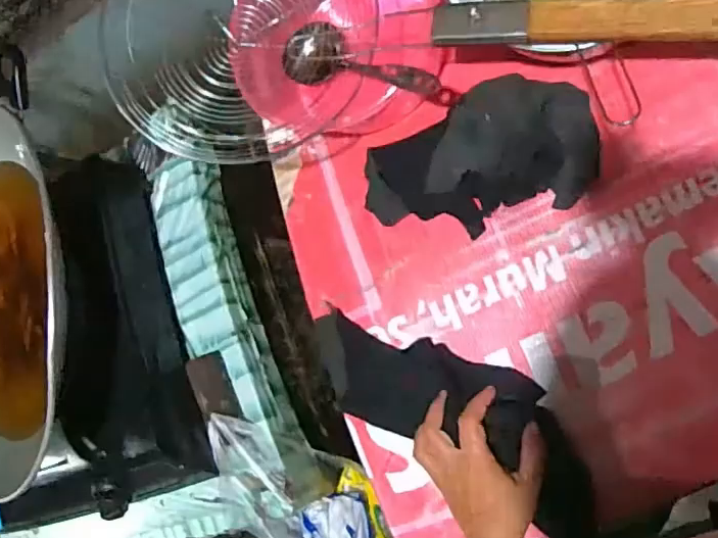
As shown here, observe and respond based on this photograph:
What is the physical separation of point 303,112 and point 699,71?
1.322 feet

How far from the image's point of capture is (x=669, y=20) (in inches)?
15.39

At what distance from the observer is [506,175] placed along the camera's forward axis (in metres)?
0.541

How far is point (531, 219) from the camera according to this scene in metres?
0.548

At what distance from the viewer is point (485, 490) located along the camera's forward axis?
0.479 metres

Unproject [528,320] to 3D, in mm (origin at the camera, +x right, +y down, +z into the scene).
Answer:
(148, 46, 544)

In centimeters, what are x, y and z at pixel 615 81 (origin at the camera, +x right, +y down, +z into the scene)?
(22.9, -17.1, 51.9)

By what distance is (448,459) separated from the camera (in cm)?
50.6

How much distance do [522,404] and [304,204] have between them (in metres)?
0.292

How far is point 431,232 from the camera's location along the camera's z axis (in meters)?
0.588

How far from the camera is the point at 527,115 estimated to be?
1.731 feet

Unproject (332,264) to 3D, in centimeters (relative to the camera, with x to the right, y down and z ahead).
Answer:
(-2.6, -0.4, 62.1)

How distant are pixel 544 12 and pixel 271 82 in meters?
0.338

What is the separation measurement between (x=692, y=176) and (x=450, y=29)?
9.76 inches

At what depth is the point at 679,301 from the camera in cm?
48.6

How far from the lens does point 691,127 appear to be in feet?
1.613
